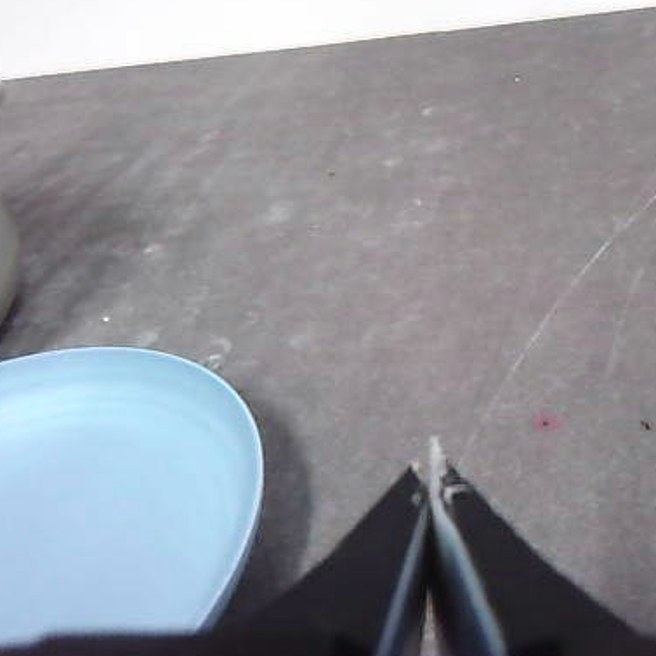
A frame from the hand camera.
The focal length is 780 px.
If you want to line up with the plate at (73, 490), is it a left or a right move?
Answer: left
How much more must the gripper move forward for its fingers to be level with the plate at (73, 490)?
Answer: 137 mm
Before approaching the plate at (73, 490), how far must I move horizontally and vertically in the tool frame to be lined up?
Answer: left by 133 mm, then down by 89 mm
